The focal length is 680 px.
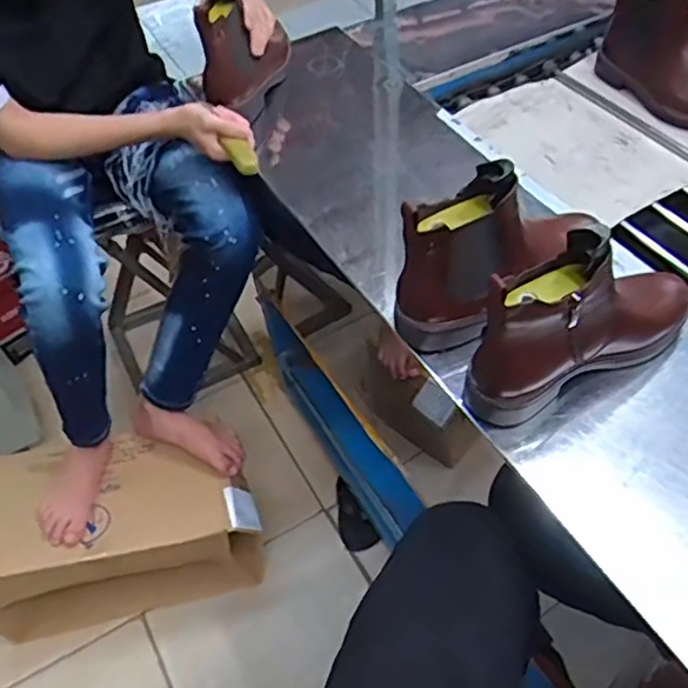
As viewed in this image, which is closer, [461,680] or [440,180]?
[461,680]

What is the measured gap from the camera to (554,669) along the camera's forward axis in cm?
56.9

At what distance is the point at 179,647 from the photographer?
1219 millimetres

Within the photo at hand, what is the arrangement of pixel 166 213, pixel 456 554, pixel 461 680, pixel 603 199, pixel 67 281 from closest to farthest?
pixel 461 680
pixel 456 554
pixel 67 281
pixel 603 199
pixel 166 213

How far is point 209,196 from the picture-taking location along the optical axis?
3.176 ft

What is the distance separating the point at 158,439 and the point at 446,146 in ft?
2.309

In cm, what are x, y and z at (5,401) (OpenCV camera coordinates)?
(-64.0, 10.9, 130.5)

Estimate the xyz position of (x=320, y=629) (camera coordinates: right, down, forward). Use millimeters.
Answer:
(-44, 542, 1291)

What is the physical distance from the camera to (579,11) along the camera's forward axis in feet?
3.867

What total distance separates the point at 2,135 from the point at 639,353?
891 millimetres

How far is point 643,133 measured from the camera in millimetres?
1017

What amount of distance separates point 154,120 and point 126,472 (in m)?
0.602

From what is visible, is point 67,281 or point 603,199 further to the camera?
point 603,199

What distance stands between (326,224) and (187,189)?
253 mm

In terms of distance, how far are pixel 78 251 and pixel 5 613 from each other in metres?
0.677

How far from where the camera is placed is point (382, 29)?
3.926 feet

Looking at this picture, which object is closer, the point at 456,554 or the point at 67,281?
the point at 456,554

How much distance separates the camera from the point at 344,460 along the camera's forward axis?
1.282m

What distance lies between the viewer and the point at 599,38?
1.120 meters

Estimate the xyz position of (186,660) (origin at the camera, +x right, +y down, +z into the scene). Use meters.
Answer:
(-0.278, 0.559, 1.210)

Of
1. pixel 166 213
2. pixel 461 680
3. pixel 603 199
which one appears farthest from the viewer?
pixel 166 213

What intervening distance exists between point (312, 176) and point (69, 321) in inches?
14.37

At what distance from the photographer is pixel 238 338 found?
1659 mm
